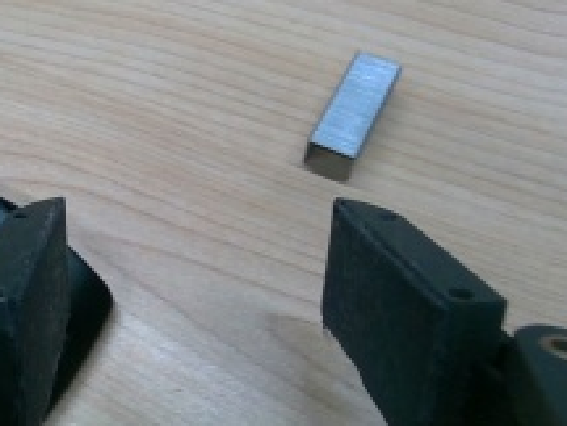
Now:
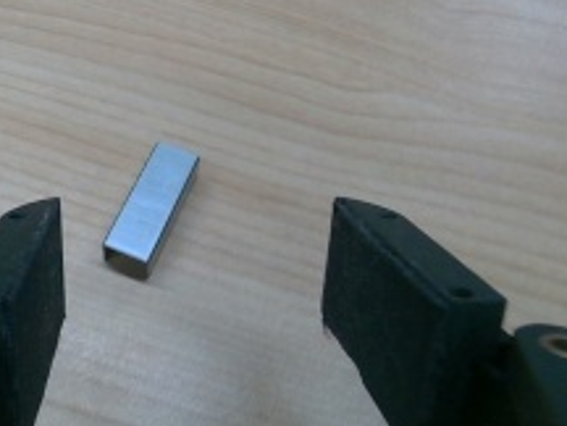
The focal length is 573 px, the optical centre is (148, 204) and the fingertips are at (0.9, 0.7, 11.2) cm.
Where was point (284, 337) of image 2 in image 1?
[495, 242]
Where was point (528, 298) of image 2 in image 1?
out of view
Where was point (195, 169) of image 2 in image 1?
[394, 84]
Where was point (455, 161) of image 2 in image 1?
out of view
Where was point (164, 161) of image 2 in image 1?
[361, 77]
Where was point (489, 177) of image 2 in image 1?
out of view
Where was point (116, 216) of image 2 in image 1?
[316, 124]
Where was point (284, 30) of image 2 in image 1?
out of view
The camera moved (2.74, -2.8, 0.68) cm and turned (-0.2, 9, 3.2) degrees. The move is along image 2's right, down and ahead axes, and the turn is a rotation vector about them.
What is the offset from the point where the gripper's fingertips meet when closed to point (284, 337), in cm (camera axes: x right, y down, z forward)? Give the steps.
In image 1: (495, 242)
Lens distortion: small
With the camera's turn undone = (495, 242) rotated by (0.2, -9, -3.2) degrees = (383, 222)
Disparity in y = 222 − 337 = -115 px
Pixels from centre = 222 − 204 = 18 px
Depth = (focal length × move down − pixels from centre × move ahead) / disparity = (573 × (-2.8) − 18 × 0.68) / (-115) = (-1604.4 − 12.24) / (-115) = -1616.64 / (-115) = 14.1 cm
Right of the camera = (x − centre x) × depth / focal length = (284 − 148) × 14.1 / 573 = 3.3 cm
Down from the camera = (y − centre y) × depth / focal length = (337 − 204) × 14.1 / 573 = 3.3 cm
From the fingertips = (right, down, depth) − fingertips = (3.3, 3.3, 14.1) − (0.9, 0.7, 11.2) = (2.4, 2.6, 2.9) cm
Between the fingers? no
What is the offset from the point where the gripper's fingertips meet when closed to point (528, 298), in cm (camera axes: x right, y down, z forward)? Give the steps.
In image 1: out of view, so can't triangulate
Estimated depth ≈ 14.5 cm
Right of the camera = (x − centre x) × depth / focal length = (528 − 148) × 14.5 / 573 = 9.6 cm
Down from the camera = (y − centre y) × depth / focal length = (298 − 204) × 14.5 / 573 = 2.4 cm
From the fingertips = (right, down, depth) − fingertips = (9.6, 2.4, 14.5) − (0.9, 0.7, 11.2) = (8.7, 1.7, 3.3) cm
Between the fingers? no
